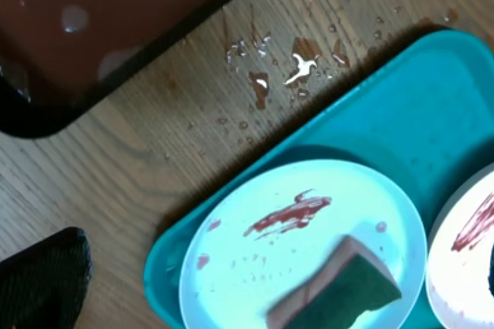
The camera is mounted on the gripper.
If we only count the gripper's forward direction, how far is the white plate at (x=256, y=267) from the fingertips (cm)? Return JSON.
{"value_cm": 15.3}
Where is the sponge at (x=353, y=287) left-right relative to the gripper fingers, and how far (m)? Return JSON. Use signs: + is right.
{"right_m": 0.047}
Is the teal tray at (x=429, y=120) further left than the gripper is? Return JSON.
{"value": false}
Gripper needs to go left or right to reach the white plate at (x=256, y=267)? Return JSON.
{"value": "left"}
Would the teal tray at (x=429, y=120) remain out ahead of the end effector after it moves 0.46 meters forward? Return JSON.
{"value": false}
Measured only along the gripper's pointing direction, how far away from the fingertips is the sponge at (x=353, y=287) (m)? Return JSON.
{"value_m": 0.143}
